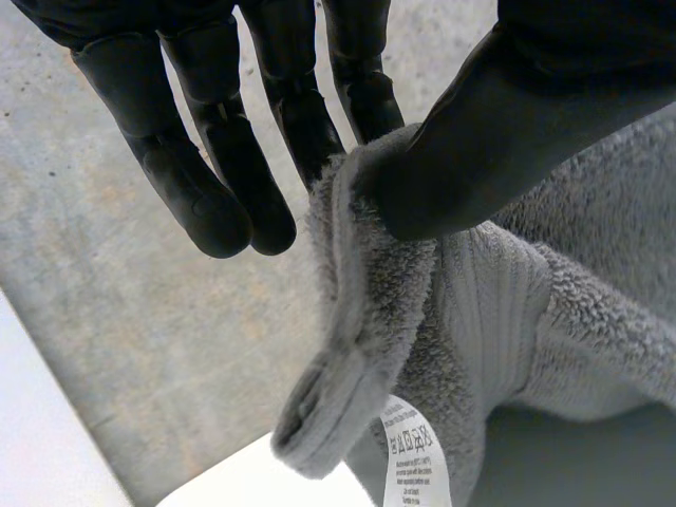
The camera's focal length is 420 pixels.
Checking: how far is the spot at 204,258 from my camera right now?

595 millimetres

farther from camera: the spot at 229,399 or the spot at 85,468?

the spot at 229,399

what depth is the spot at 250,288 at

610 millimetres

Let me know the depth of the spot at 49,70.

528 millimetres

